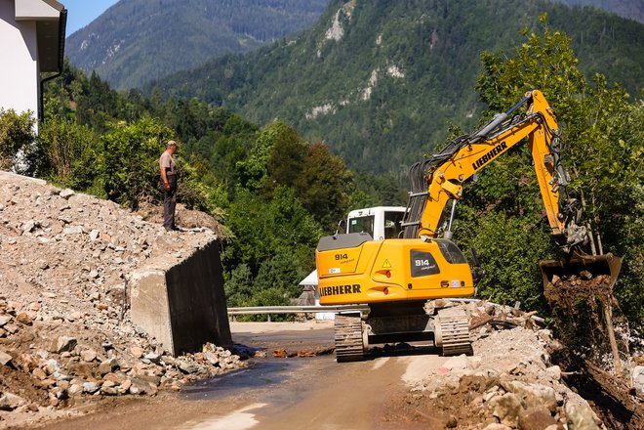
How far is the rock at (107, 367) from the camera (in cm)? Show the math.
Edge pixels: (98, 369), (118, 362)
Actual size ≈ 34.5 cm
Apparent size = sqrt((118 - 98)^2 + (369 - 362)^2) = 21 px
Focal length ≈ 970 px
Depth = focal length * actual size / apparent size = 970 * 34.5 / 21 = 1593.6 cm
